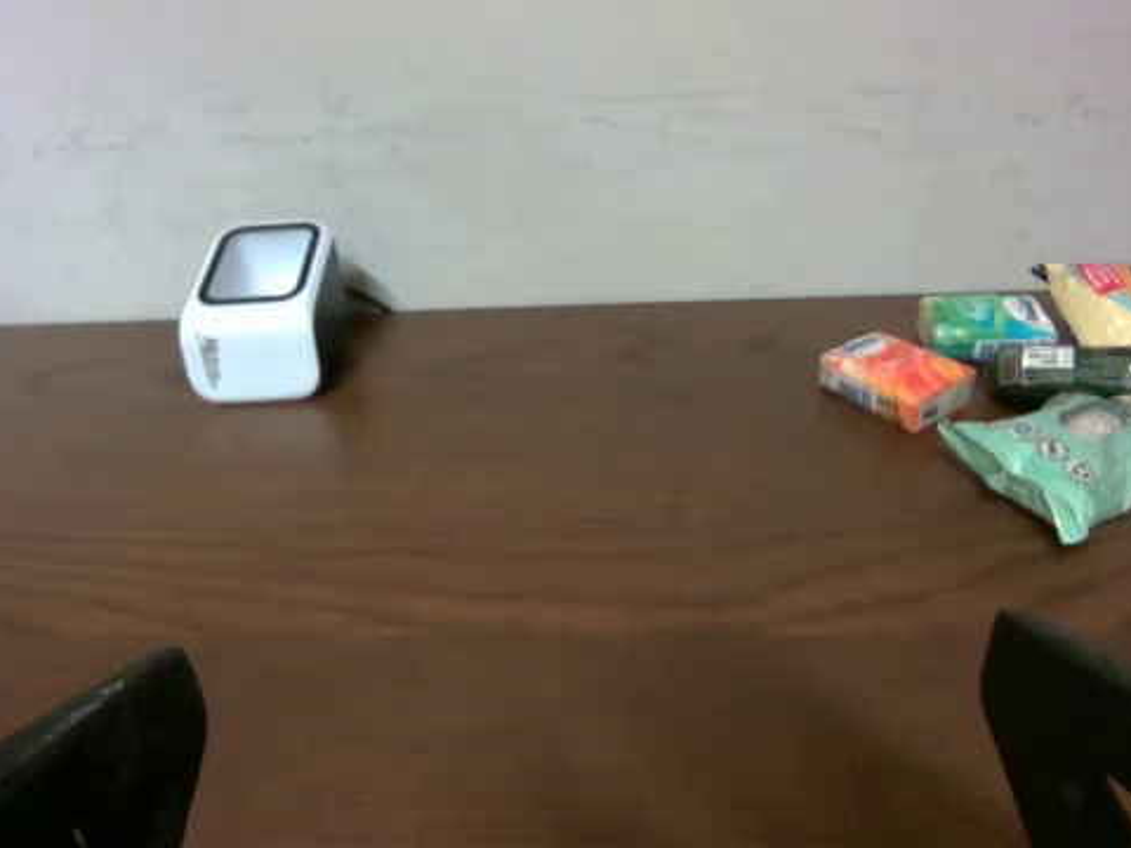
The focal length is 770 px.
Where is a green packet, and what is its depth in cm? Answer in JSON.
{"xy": [1080, 458], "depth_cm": 35.3}
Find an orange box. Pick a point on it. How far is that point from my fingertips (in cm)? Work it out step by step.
Where the fingertips would meet: at (571, 701), depth ~ 9.5 cm
Orange box: at (901, 380), depth ~ 42.7 cm
Forward = object depth - fingertip depth = 42.7 - 9.5 = 33.2 cm
Right of the fingertips ~ 18.4 cm
Down from the fingertips ~ -5.7 cm
Straight-line distance = sqrt(forward**2 + right**2 + down**2) = sqrt(33.2**2 + 18.4**2 + (-5.7)**2) = 38.4 cm
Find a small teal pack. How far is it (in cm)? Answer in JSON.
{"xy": [974, 326], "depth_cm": 47.3}
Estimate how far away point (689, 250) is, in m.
0.585
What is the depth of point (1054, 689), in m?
0.077
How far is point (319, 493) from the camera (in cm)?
41.8
